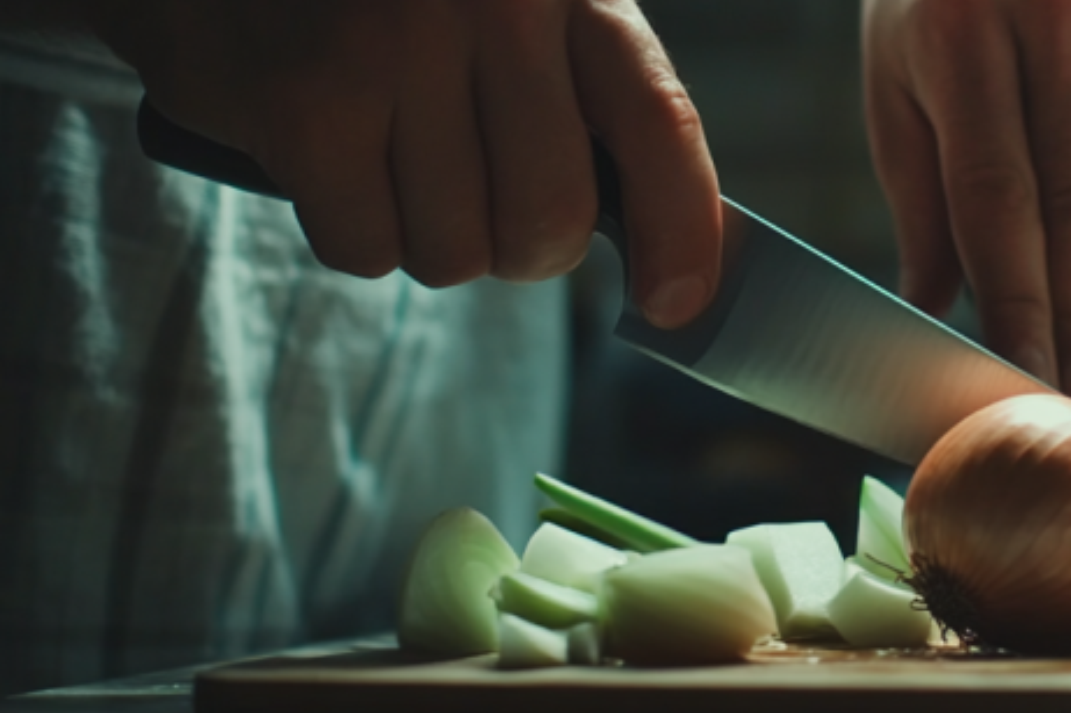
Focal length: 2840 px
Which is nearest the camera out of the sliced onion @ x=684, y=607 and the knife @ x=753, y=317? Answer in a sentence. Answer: From the camera's viewpoint, the closer of the sliced onion @ x=684, y=607 and the knife @ x=753, y=317 is the sliced onion.
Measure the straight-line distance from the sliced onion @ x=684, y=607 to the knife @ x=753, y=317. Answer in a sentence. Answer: The actual distance between the sliced onion @ x=684, y=607 and the knife @ x=753, y=317 is close to 14.6 cm.
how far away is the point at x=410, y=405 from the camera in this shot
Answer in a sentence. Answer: The z-distance from the camera to the point at x=410, y=405 is 96.8 cm.
